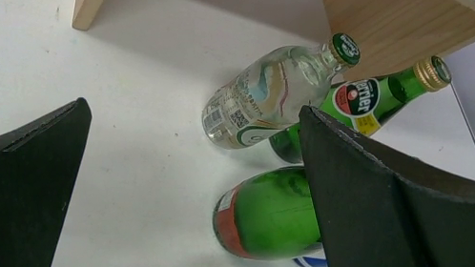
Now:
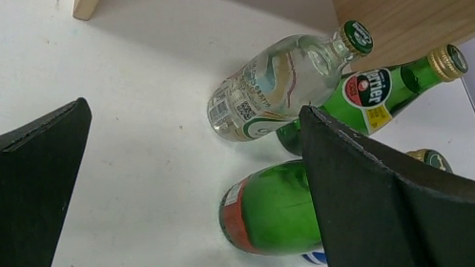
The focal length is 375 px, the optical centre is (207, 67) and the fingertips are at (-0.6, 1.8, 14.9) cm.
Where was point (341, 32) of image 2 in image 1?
[330, 44]
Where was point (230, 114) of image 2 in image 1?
[224, 122]
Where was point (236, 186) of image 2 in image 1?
[229, 192]
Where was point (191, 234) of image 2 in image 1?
[185, 239]
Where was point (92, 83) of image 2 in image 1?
[90, 91]
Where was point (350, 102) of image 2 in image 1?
[340, 111]
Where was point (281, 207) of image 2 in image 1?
[274, 212]
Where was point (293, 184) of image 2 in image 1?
[285, 189]
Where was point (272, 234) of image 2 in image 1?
[264, 238]
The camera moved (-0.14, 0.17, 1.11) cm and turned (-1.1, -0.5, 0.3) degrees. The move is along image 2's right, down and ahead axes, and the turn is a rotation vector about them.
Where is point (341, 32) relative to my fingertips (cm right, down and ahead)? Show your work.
In image 1: (330, 44)
Lens distortion: small
Without the rotation = (330, 44) rotated by (1.1, 0.5, -0.3) degrees = (334, 36)
Shift in x = 334 - 341 = -7 px, too small to triangulate
Estimated depth ≈ 25.7 cm
Right of the camera = (x - centre x) × depth / focal length = (341 - 207) × 25.7 / 375 = 9.2 cm
Down from the camera = (y - centre y) × depth / focal length = (32 - 67) × 25.7 / 375 = -2.4 cm
Offset = (right, down, depth) - fingertips = (9.2, -2.4, 25.7) - (-0.6, 1.8, 14.9) = (9.8, -4.2, 10.8) cm
Between the fingers? no
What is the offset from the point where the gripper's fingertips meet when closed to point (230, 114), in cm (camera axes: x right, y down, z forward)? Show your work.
In image 1: (224, 122)
Lens distortion: small
Without the rotation = (224, 122) rotated by (1.1, 0.5, -0.3) degrees = (228, 115)
Shift in x = 228 - 230 = -2 px, too small to triangulate
Estimated depth ≈ 33.5 cm
Right of the camera = (x - centre x) × depth / focal length = (230 - 207) × 33.5 / 375 = 2.1 cm
Down from the camera = (y - centre y) × depth / focal length = (114 - 67) × 33.5 / 375 = 4.2 cm
Offset = (right, down, depth) - fingertips = (2.1, 4.2, 33.5) - (-0.6, 1.8, 14.9) = (2.7, 2.4, 18.6) cm
Between the fingers? no
